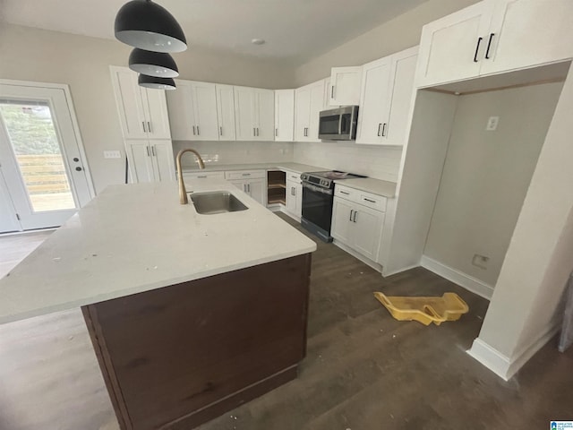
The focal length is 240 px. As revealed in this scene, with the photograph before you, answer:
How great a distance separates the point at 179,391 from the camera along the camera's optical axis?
114 centimetres

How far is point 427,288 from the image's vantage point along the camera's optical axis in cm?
245

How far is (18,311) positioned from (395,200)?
260cm

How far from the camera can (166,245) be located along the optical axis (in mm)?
1149

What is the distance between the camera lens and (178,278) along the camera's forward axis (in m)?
0.92

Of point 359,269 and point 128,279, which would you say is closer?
point 128,279

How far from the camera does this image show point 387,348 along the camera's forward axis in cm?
176

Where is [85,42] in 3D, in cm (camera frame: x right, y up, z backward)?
(-285, 245, -337)

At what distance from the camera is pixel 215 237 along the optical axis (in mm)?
1239

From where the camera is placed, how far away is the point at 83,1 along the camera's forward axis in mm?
2488

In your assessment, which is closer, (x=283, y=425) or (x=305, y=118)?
(x=283, y=425)

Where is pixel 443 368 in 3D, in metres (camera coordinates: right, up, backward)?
(1.06, -1.04, -1.60)

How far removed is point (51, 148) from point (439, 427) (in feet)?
17.5

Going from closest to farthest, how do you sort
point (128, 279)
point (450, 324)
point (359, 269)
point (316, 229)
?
point (128, 279) → point (450, 324) → point (359, 269) → point (316, 229)

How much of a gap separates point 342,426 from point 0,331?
266 centimetres

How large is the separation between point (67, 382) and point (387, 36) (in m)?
4.41

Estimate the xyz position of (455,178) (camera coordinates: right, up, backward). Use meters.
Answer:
(1.77, 0.38, -2.49)

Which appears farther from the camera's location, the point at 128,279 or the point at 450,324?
the point at 450,324

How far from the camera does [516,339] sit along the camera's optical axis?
1.47 metres

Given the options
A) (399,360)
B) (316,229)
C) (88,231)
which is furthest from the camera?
(316,229)

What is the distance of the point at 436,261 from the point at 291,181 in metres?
2.48

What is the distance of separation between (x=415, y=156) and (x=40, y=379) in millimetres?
3363

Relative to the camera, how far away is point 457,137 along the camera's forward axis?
7.95 feet
